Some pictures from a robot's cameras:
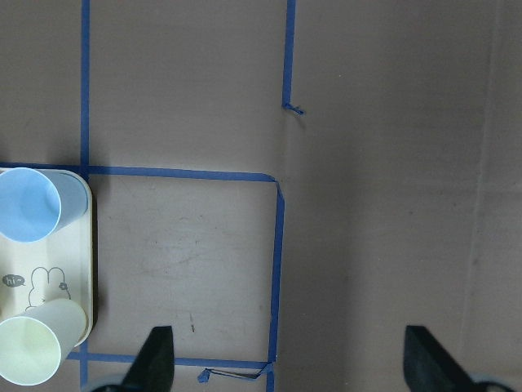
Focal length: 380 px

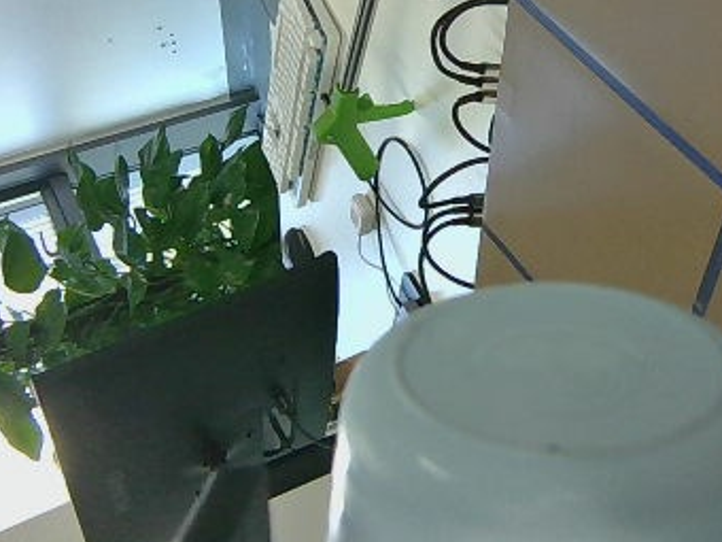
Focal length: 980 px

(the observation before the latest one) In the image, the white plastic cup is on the left.
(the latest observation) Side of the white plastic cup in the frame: right.
